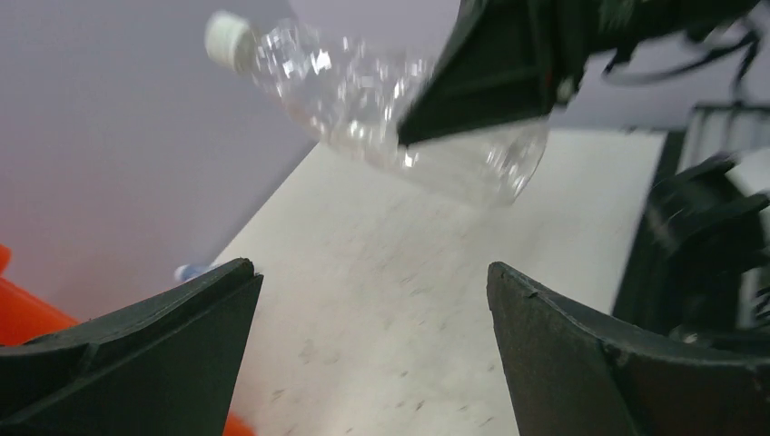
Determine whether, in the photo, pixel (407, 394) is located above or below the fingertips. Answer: In the photo, pixel (407, 394) is below the fingertips.
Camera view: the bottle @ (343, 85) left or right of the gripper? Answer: That's left.
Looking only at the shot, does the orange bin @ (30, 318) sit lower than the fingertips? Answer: Yes.
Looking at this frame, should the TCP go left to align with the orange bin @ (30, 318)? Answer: yes
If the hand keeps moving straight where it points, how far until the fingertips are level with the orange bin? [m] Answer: Around 0.045m to go.
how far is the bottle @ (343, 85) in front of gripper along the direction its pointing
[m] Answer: Around 0.114m to go.
